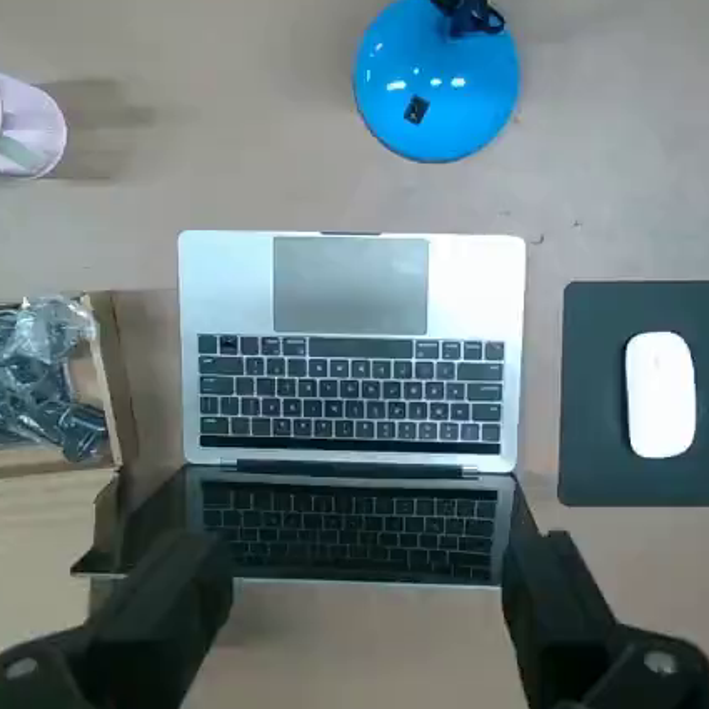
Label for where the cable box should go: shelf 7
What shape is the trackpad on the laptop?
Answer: The trackpad is rectangular.
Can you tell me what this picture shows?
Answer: An open laptop sits on a table seen from above, with a mouse on a dark pad to the right, an open cardboard box of cables to the left, a shiny blue rounded object at the top, a pale cup-like item at the upper left and black gripper fingers at the bottom.
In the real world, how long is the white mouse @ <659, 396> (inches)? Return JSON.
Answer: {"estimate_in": 4.5}
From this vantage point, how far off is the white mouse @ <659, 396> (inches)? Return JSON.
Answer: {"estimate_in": 21.9}
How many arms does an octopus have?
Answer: An octopus has eight arms.
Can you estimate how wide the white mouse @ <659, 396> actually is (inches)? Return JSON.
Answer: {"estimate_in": 2.2}
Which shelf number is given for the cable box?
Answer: The cable box should go on shelf 7.
